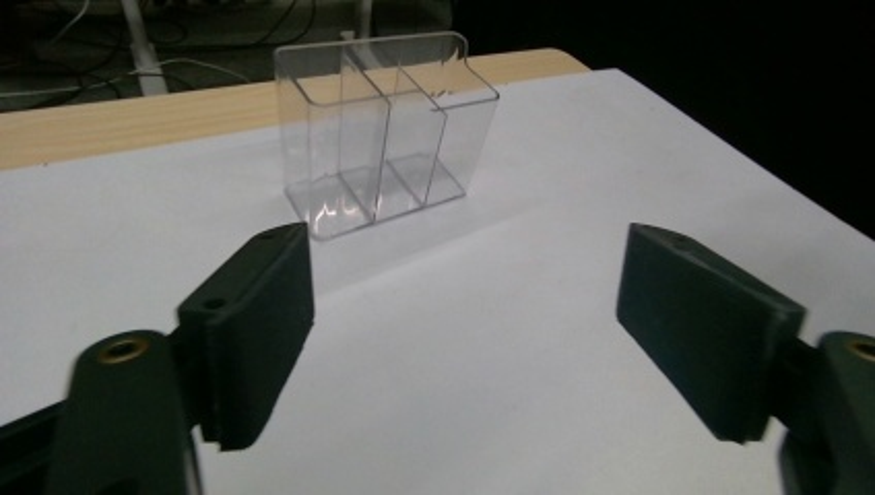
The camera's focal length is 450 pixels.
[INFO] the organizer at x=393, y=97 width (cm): 13.1
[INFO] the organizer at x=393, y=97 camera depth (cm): 23.9
